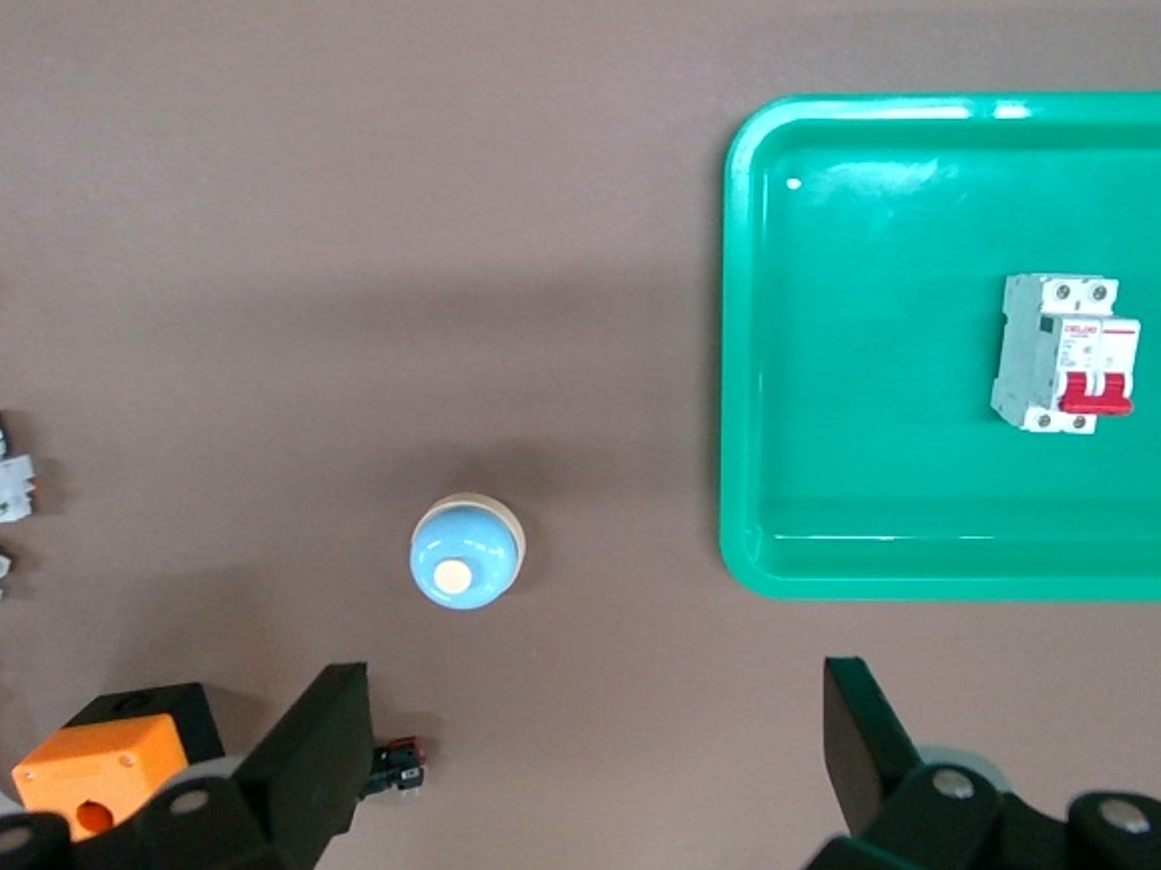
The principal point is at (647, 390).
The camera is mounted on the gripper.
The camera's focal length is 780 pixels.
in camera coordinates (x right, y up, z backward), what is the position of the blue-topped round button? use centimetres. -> (-9.6, -8.3, -42.2)
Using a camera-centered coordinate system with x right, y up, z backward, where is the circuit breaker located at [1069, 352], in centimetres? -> (19.4, 1.8, -35.5)
